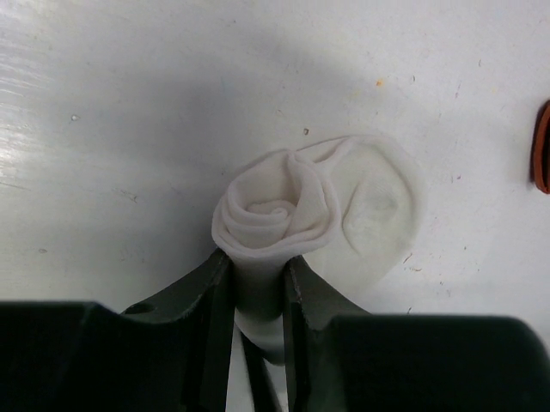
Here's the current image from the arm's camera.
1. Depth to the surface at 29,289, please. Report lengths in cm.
It's 12 cm away.
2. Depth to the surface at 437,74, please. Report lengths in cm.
It's 17 cm away.
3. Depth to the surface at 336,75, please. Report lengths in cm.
It's 14 cm away.
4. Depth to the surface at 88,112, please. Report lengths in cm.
It's 11 cm away.
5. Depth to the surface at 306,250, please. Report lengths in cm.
It's 12 cm away.
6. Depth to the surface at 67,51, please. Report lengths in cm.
It's 10 cm away.
